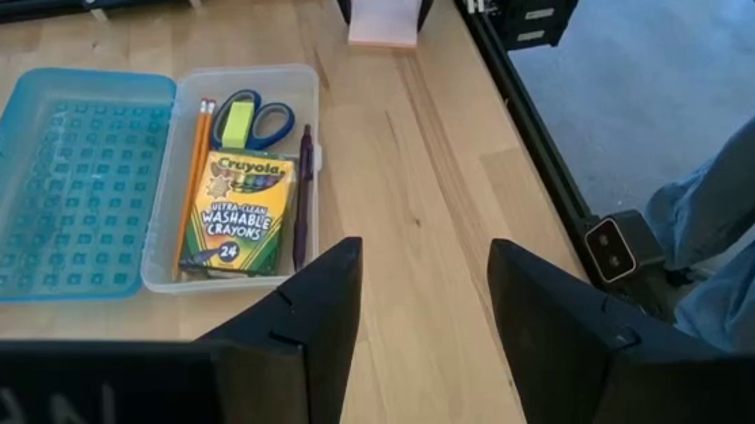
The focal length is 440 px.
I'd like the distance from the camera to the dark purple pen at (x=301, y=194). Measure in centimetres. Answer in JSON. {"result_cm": 37.6}
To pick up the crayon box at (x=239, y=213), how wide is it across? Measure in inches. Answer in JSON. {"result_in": 3.0}
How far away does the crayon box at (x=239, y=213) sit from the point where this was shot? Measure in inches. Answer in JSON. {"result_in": 13.6}
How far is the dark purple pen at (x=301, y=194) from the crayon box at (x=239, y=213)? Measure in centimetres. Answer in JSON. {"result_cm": 5.5}
